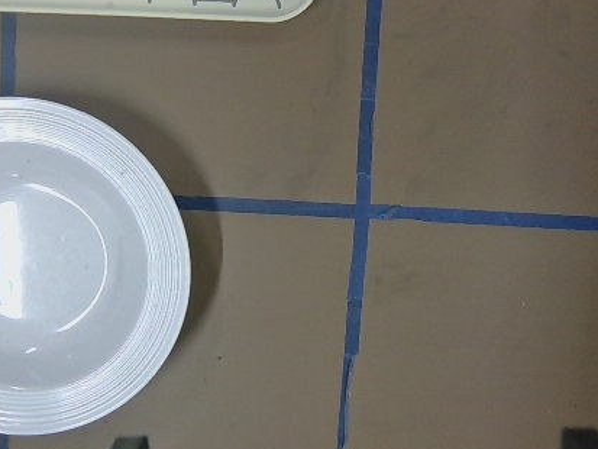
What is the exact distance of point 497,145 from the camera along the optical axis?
0.457m

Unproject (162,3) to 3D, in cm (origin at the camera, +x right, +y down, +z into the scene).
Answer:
(-9.0, -14.6, 44.1)

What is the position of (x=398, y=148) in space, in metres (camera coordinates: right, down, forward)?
(0.068, -0.052, 0.458)

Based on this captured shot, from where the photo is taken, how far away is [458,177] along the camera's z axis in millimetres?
460

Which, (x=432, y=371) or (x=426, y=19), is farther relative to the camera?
(x=432, y=371)

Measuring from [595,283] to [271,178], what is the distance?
0.779 ft

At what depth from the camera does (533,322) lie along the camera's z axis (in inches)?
18.70

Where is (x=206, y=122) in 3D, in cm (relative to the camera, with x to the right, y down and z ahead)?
(-6.3, -6.9, 45.4)

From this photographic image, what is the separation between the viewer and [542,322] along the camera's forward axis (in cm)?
47.5

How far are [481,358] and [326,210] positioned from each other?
15.2 centimetres

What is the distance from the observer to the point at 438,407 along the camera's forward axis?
0.484 m

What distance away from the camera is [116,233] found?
0.453 meters

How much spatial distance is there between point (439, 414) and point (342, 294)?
11.2cm

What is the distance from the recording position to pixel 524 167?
1.507 feet

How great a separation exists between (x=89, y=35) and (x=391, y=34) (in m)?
0.202

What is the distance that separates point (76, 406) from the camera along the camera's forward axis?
0.455 m

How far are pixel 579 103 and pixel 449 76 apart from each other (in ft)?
0.297

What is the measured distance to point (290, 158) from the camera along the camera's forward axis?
1.504 ft

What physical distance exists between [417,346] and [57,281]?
10.01 inches

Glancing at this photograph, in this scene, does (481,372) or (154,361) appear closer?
(154,361)
